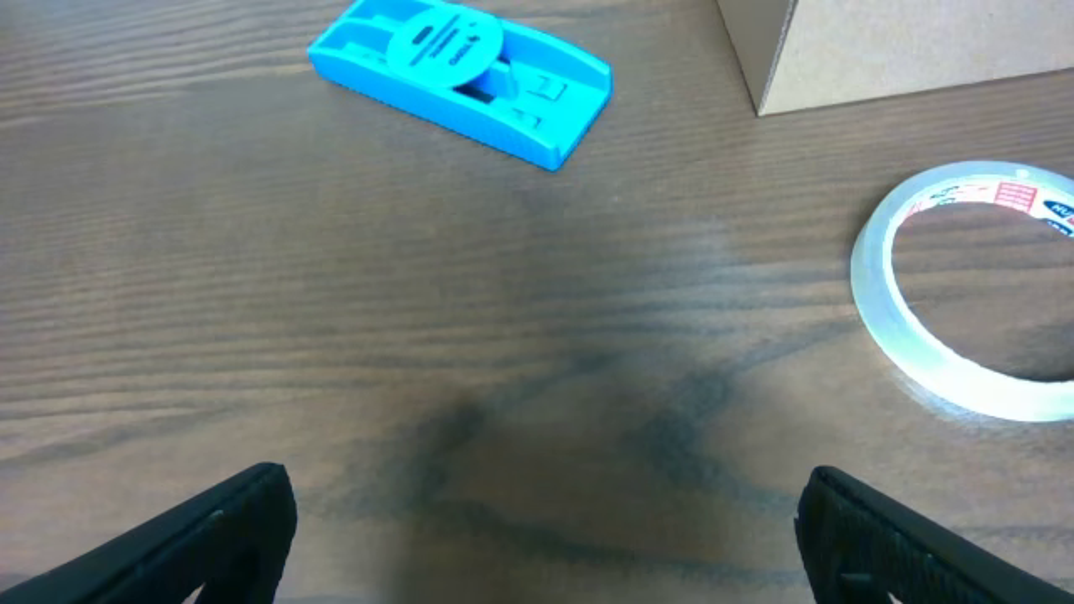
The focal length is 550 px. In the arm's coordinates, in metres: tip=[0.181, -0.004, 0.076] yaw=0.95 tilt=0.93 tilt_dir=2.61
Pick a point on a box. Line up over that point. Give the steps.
Box: at (829, 51)
Going straight down, the gripper lands at: (571, 530)
Gap right in the image ~ 0.106 m
Gap up in the image ~ 0.170 m
Image right, in the arm's axes = (cos(yaw), sin(yaw)) = (cos(0.95), sin(0.95)) = (0.582, 0.813)
Image up, in the arm's axes = (-sin(yaw), cos(yaw)) = (-0.813, 0.582)
Move = gap right * image right + gap up * image up = 0.106 * (0.582, 0.813) + 0.170 * (-0.813, 0.582) = (-0.077, 0.185) m
Goal = tip + move = (0.181, -0.004) + (-0.077, 0.185) = (0.104, 0.181) m
Length of the move = sqrt((-0.077)**2 + 0.185**2) = 0.200 m
Already lined up (within 0.02 m)? 0.200 >= 0.02, so no
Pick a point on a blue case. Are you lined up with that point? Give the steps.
Blue case: at (445, 61)
Going straight down, the gripper lands at: (571, 530)
Gap right in the image ~ -0.049 m
Gap up in the image ~ 0.187 m
Image right, in the arm's axes = (cos(yaw), sin(yaw)) = (cos(0.95), sin(0.95)) = (0.582, 0.813)
Image up, in the arm's axes = (-sin(yaw), cos(yaw)) = (-0.813, 0.582)
Move = gap right * image right + gap up * image up = -0.049 * (0.582, 0.813) + 0.187 * (-0.813, 0.582) = (-0.181, 0.069) m
Goal = tip + move = (0.181, -0.004) + (-0.181, 0.069) = (0.000, 0.065) m
Length of the move = sqrt((-0.181)**2 + 0.069**2) = 0.194 m
Lined up (within 0.02 m)? 0.194 >= 0.02, so no
